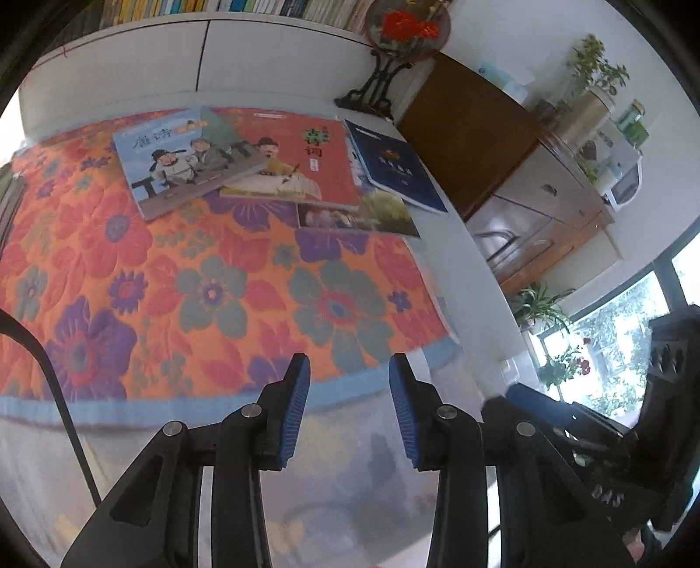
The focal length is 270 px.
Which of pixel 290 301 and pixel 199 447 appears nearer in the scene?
pixel 199 447

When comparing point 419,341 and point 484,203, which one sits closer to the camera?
point 419,341

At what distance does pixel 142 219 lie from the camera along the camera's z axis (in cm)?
20.8

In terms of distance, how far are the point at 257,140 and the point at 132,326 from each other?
29.4 cm

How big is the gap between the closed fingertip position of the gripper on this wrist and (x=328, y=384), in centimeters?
9.2

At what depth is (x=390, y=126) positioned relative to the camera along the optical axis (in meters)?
0.553

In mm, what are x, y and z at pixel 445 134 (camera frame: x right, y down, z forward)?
(214, -343, 488)

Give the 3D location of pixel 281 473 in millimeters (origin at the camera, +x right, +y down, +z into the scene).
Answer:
(-48, 135, 163)

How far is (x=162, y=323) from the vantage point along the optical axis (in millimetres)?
179

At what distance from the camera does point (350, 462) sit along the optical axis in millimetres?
185

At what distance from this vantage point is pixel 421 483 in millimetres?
195

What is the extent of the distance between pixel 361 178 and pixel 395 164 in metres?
0.122

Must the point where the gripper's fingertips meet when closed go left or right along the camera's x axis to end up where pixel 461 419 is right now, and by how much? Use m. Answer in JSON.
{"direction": "right", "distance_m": 0.035}

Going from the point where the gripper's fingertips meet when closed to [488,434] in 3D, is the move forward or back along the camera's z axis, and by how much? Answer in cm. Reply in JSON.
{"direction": "back", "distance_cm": 6.3}

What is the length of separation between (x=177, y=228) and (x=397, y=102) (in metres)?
0.616

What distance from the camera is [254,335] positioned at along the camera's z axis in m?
0.208

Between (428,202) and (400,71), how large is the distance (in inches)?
14.80

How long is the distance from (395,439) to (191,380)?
175mm

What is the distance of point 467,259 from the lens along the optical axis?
0.387 m

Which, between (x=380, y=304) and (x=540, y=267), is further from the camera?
(x=540, y=267)

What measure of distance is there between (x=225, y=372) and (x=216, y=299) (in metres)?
0.063

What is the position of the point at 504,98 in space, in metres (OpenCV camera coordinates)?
(0.285, -0.352, 0.331)

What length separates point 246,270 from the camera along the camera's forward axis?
0.759 ft

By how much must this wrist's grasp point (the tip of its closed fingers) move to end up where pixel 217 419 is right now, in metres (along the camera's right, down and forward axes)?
(-0.095, 0.059, 0.034)

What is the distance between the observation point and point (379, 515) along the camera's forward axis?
0.168 m

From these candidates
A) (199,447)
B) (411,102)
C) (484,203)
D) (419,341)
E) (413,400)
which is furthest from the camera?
(411,102)

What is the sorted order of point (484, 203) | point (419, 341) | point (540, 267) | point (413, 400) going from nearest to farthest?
point (413, 400), point (419, 341), point (484, 203), point (540, 267)
